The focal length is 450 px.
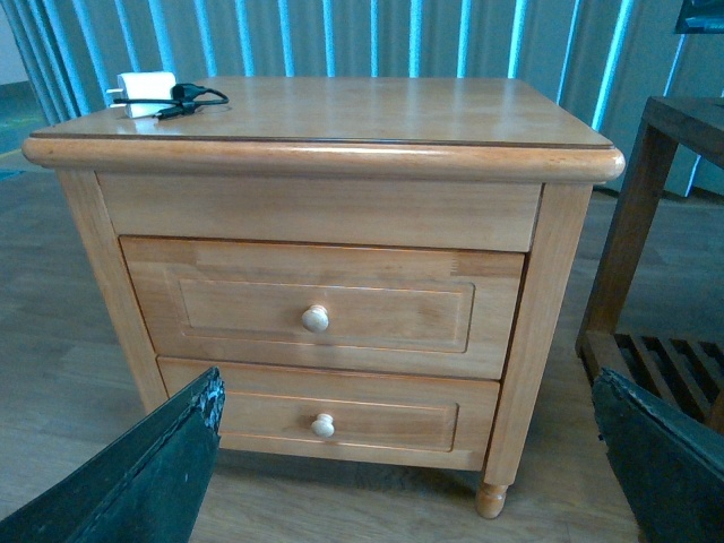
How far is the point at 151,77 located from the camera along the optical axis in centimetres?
41.1

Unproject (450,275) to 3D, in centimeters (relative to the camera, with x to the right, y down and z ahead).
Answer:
(7.8, -0.1, 40.0)

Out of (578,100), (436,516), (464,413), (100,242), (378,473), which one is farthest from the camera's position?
(578,100)

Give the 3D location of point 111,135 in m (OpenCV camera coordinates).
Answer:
(-0.207, -0.117, 0.367)

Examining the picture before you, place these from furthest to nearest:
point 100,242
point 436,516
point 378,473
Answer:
point 378,473 > point 436,516 > point 100,242

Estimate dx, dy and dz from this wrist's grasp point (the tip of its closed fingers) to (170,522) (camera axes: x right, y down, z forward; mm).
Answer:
(-42, 21, -21)

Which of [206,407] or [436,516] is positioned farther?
[436,516]

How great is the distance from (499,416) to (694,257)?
1.103 metres

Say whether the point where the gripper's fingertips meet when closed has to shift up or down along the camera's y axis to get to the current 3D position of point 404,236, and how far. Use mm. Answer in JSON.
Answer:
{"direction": "up", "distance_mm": 57}

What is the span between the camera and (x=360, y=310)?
429 mm

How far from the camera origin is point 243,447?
22.36 inches

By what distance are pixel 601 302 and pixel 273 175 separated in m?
0.682

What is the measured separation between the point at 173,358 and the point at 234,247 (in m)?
0.173

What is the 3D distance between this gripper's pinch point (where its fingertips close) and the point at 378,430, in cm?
44.7

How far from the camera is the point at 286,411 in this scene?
519 millimetres

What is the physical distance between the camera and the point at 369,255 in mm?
397

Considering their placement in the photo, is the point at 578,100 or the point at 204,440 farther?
the point at 578,100

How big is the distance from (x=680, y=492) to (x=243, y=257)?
0.379 m

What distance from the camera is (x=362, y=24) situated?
1.482 meters

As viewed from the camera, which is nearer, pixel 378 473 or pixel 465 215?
pixel 465 215

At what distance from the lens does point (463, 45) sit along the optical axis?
4.862 ft

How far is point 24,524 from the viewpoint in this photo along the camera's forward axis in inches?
2.36

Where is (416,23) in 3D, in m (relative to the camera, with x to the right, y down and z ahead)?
(0.178, -0.834, 1.468)

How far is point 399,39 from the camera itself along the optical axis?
58.96 inches

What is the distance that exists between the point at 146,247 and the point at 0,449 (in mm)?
573

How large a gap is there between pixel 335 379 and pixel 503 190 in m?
0.261

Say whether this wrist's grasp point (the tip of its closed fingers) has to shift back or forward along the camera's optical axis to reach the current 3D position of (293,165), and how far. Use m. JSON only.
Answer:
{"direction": "forward", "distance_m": 0.248}
